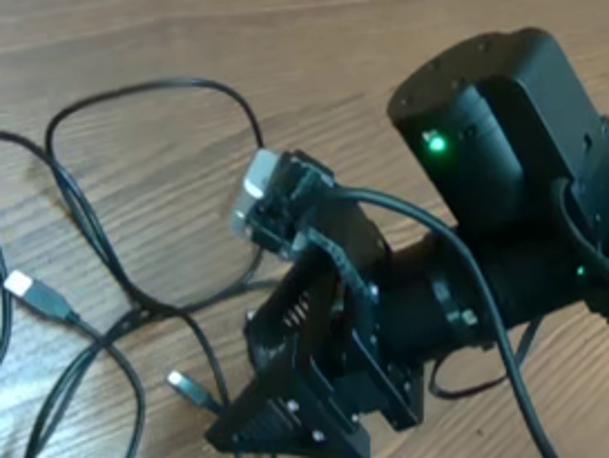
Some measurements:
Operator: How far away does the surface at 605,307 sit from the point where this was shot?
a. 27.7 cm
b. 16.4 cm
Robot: a
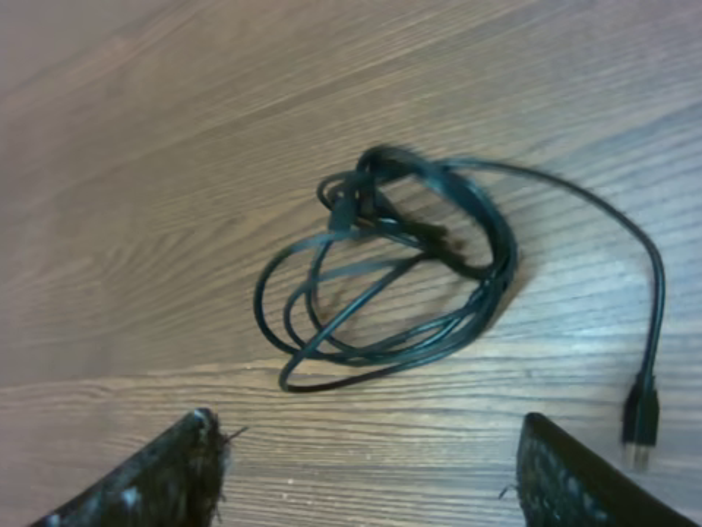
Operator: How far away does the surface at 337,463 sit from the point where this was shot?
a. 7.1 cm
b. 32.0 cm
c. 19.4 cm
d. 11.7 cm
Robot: b
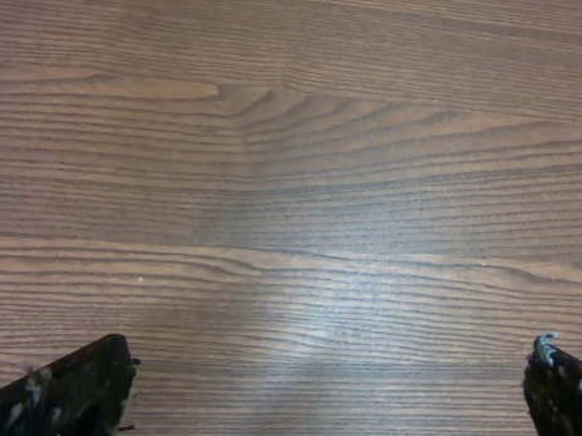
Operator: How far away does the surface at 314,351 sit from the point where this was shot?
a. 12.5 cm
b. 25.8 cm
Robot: b
